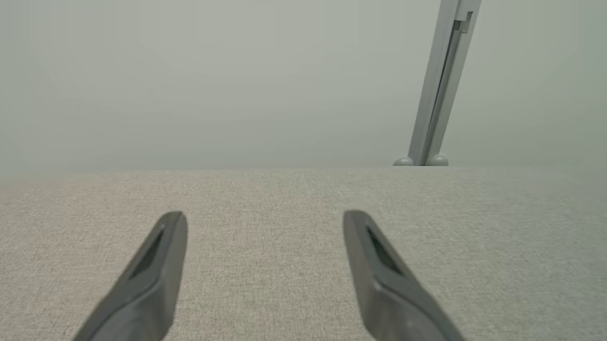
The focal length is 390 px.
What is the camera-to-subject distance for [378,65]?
0.708 metres

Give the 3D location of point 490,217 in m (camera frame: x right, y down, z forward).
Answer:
(0.173, 0.044, 0.372)

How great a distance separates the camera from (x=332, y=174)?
446 mm

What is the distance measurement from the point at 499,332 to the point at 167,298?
0.793 ft

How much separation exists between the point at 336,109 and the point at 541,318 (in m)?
0.525

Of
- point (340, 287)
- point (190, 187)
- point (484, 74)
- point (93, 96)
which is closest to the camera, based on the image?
point (340, 287)

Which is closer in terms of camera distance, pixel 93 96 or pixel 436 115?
pixel 93 96

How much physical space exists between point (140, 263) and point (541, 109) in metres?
0.872

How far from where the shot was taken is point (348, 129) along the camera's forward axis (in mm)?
753

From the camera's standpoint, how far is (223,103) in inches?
27.61

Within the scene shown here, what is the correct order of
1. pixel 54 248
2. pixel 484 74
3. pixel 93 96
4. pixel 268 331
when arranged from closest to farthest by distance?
pixel 268 331 < pixel 54 248 < pixel 93 96 < pixel 484 74

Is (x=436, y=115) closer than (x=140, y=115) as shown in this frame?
No

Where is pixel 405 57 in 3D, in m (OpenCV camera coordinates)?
(0.178, -0.197, 0.709)

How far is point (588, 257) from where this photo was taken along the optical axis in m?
0.321

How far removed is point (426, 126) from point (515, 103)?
0.174 m

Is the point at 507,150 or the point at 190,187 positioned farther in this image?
the point at 507,150

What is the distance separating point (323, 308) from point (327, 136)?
521 millimetres

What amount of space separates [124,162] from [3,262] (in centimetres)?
45.3

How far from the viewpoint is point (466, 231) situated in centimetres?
34.9

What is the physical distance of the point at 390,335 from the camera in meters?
0.078

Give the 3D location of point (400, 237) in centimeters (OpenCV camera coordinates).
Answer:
(8.2, 5.7, 33.5)

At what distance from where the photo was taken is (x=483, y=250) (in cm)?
32.3

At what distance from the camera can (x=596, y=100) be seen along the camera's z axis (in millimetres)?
788
